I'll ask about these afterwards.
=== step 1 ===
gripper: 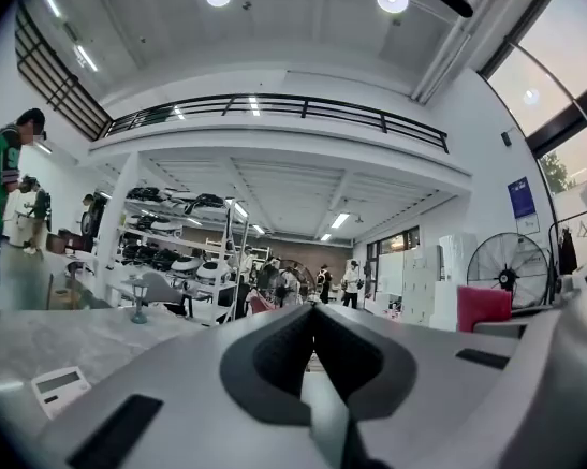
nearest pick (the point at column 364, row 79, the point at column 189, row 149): The point at column 189, row 149
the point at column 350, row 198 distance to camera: 10.6 feet
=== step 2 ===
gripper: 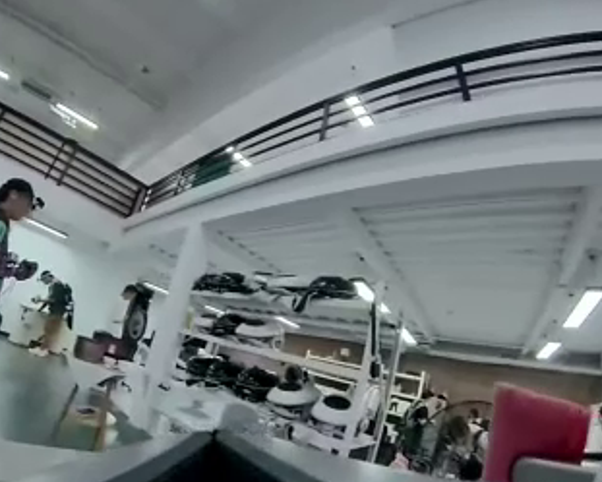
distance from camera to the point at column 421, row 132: 6.3 feet
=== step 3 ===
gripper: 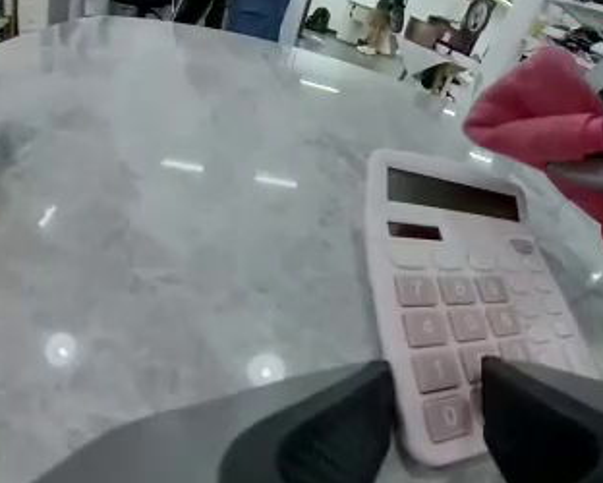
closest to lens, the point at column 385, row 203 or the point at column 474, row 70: The point at column 385, row 203
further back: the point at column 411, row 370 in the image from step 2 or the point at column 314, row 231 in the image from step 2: The point at column 411, row 370 in the image from step 2
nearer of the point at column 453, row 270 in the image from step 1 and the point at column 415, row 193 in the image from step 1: The point at column 453, row 270 in the image from step 1
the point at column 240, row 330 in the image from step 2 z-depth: 7.3 feet
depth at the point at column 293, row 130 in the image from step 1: 5.7 feet
